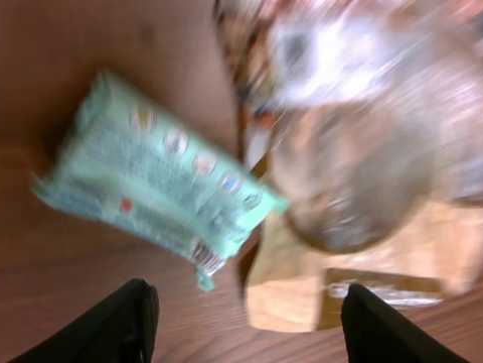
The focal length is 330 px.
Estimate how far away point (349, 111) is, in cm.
16.3
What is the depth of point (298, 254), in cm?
19.9
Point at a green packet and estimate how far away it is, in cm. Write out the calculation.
Position in the image: (140, 177)
Edge pixels: (72, 134), (246, 239)
Span in the image = √((246 − 72)² + (239 − 134)²) = 203 px
True span ≈ 11.0 cm
Distance from the camera = focal length × true span ÷ span in the image = 330 × 11.0 ÷ 203 = 17.9 cm
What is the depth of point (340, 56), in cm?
15.2
